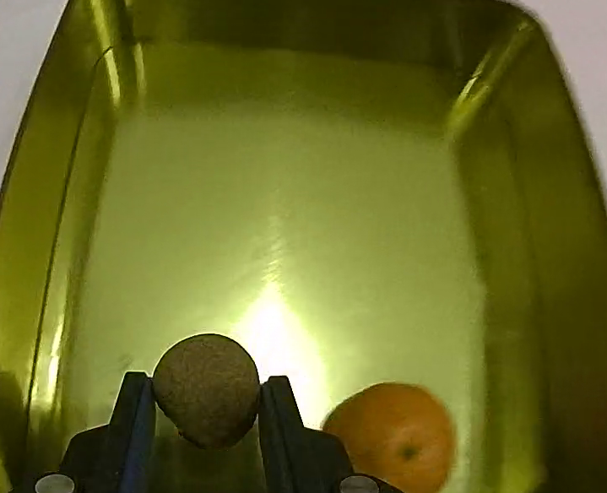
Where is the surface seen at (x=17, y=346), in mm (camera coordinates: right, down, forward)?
(-78, 28, 126)

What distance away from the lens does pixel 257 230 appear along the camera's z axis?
173mm

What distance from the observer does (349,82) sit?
0.667 ft

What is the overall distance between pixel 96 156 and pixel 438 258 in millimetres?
127

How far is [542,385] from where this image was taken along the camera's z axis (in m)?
0.169

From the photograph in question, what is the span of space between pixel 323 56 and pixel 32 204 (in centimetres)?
13.1

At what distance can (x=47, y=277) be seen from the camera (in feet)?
0.489

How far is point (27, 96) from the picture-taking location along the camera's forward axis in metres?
0.181

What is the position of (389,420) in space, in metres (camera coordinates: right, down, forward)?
(0.024, 0.045, 0.131)

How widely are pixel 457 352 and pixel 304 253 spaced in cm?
6.2

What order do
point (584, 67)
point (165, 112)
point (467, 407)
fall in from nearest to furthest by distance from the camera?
point (467, 407) < point (165, 112) < point (584, 67)

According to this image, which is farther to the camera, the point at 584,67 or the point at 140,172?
the point at 584,67

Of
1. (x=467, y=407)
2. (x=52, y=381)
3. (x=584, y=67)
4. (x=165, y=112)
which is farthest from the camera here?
(x=584, y=67)

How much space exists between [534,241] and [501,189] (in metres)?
0.025

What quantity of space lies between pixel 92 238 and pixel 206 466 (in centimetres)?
8.2

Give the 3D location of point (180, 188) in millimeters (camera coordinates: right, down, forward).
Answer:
(-42, -20, 174)

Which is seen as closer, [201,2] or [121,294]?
[121,294]

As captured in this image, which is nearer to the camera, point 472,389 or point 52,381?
point 52,381

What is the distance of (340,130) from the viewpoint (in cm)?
19.4

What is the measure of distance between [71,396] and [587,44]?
12.12 inches

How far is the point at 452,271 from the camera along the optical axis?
18.0 cm

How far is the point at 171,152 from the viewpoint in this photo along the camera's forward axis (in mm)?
178

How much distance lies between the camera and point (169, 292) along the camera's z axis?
6.29 inches
